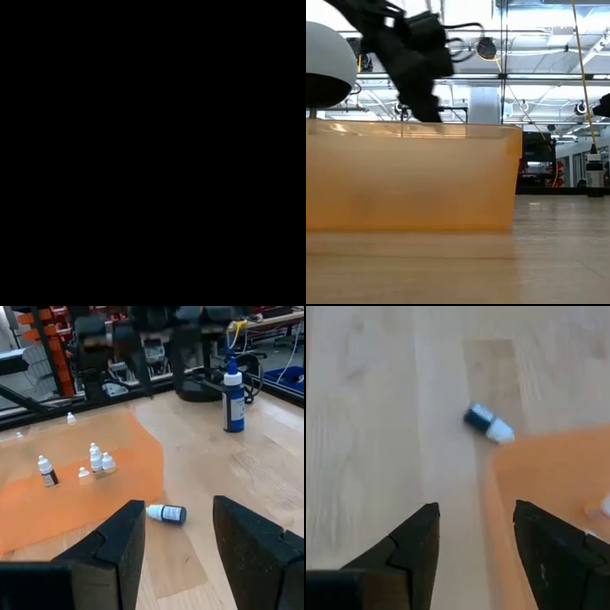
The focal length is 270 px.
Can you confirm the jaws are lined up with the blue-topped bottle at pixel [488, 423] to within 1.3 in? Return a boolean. true
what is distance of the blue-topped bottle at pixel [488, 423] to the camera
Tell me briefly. The depth is 8.7 in.
